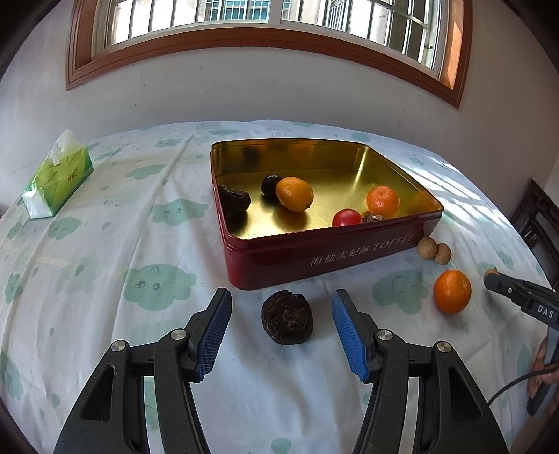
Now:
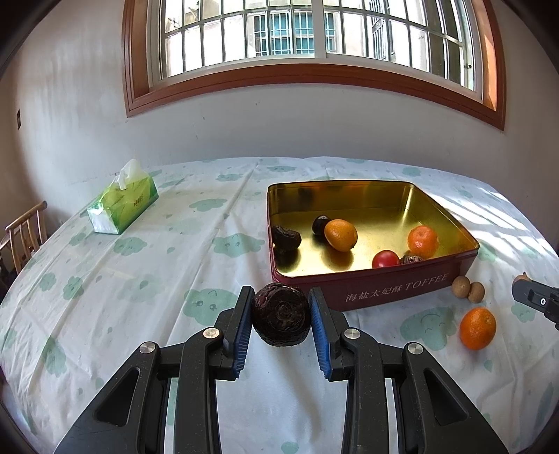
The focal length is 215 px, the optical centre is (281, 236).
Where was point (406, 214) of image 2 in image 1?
[359, 176]
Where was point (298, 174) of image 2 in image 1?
[242, 136]
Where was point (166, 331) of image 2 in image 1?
[109, 323]
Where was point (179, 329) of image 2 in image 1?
[122, 317]
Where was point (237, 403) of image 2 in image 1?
[206, 402]
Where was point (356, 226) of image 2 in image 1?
[311, 184]
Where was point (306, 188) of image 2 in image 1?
[251, 147]
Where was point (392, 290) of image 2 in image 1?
[359, 251]
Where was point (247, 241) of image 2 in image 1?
[190, 206]
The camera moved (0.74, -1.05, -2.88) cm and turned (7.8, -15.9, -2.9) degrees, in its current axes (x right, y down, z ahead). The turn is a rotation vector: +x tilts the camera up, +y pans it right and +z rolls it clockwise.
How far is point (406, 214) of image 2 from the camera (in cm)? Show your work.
In image 1: (359, 176)
Lens distortion: too large to triangulate
Depth ≈ 30.9 cm
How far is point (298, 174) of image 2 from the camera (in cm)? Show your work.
In image 1: (242, 136)
Lens distortion: too large to triangulate
Depth ≈ 45.2 cm
